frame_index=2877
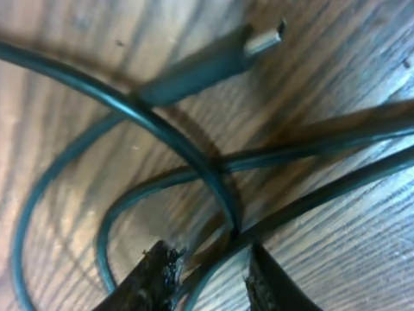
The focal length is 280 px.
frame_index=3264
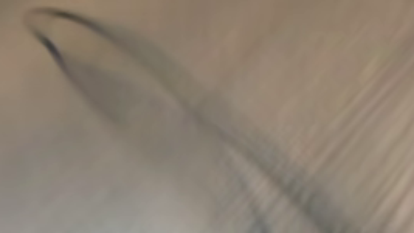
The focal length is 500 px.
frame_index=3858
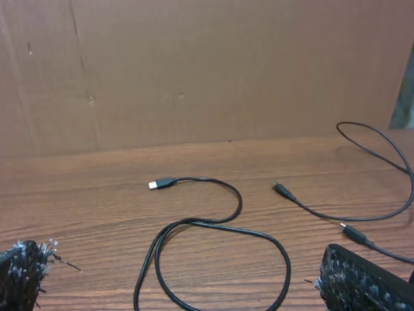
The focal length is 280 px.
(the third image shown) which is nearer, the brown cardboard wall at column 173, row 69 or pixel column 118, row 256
pixel column 118, row 256
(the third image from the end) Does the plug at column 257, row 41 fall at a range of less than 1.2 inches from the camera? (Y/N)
N
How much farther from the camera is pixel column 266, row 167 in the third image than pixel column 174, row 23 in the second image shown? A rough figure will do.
7 inches
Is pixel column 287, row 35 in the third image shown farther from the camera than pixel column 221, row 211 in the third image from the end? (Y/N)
Y
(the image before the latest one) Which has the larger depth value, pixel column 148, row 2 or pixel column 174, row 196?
pixel column 148, row 2
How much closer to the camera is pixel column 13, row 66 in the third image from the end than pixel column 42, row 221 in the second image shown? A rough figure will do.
8 inches
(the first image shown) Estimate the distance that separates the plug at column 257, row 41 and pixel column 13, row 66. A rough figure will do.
3 inches
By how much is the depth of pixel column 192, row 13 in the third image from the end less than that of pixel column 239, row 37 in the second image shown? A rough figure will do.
11 inches
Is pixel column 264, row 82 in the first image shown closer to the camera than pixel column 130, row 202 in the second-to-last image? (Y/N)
Y
